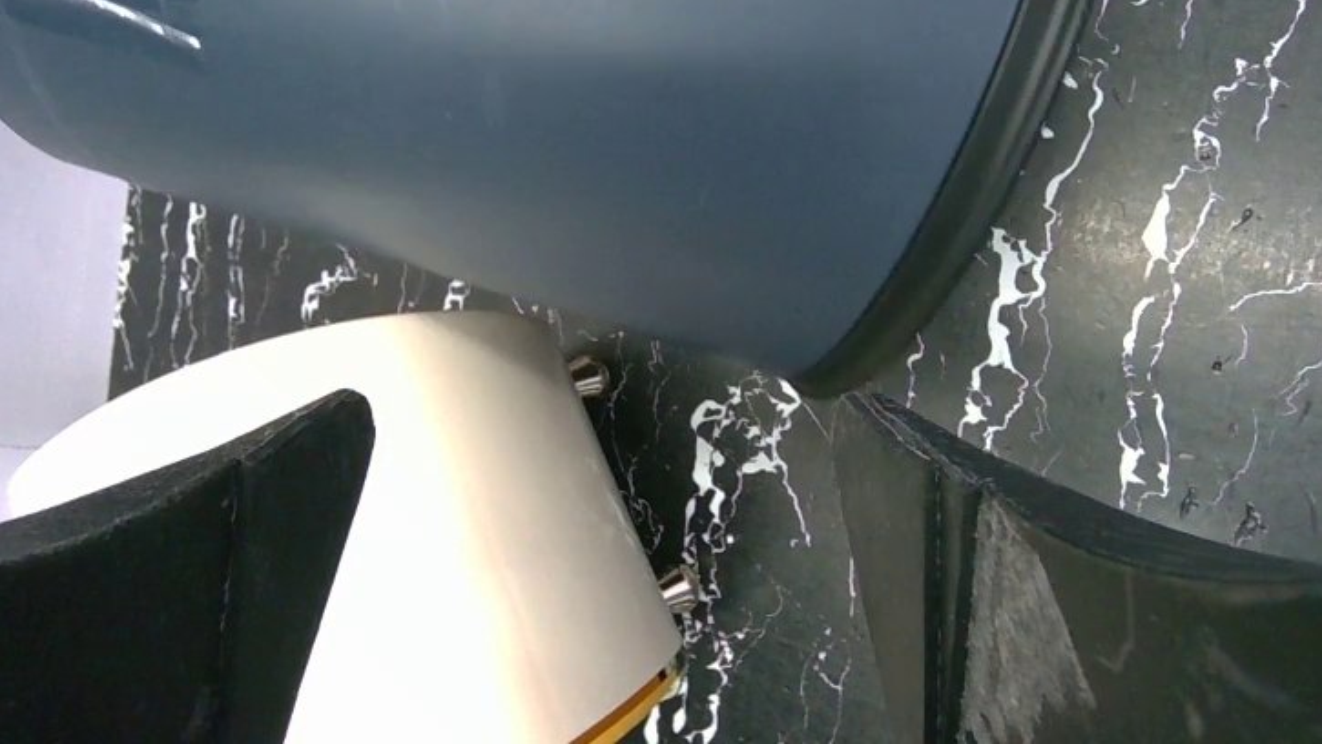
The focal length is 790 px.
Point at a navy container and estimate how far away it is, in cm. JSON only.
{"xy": [644, 92], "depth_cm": 17.6}
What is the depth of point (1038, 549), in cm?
7.7
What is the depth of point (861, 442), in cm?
13.2
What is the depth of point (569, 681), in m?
0.278
